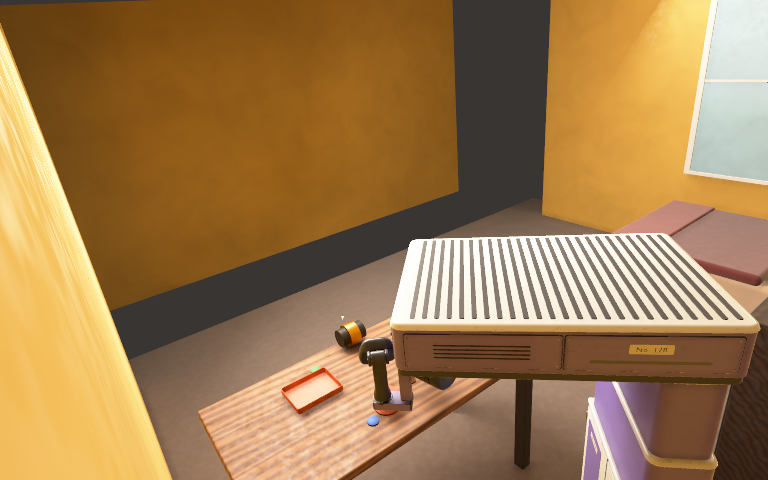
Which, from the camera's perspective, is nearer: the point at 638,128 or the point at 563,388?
the point at 563,388

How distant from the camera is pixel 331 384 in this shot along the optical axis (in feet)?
6.749

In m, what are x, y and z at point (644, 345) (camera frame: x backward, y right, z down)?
(-0.968, 0.542, 0.220)

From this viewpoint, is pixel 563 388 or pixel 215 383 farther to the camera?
pixel 215 383

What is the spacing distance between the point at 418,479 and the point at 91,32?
13.989ft

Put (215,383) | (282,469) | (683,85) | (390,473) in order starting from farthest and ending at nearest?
1. (683,85)
2. (215,383)
3. (390,473)
4. (282,469)

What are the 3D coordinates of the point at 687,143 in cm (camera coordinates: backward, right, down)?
(-425.3, 277.7, -88.3)

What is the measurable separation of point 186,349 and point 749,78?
504.0 centimetres

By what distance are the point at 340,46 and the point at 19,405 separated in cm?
566.7

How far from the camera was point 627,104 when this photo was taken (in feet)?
15.022

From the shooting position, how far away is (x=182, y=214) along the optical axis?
4.737m

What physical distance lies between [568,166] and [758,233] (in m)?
2.101

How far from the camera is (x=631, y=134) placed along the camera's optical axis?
463.6 centimetres

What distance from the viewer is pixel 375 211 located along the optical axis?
20.317 ft

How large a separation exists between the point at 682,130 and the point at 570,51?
54.98 inches

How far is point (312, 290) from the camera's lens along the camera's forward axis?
4568mm

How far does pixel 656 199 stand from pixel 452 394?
12.394 ft

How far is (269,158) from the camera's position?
512.6cm

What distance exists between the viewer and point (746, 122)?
3.802 metres

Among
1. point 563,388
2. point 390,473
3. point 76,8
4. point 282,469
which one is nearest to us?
point 282,469

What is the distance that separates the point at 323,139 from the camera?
545.5cm

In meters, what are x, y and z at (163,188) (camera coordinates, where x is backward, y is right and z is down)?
(-4.566, -2.166, -0.506)
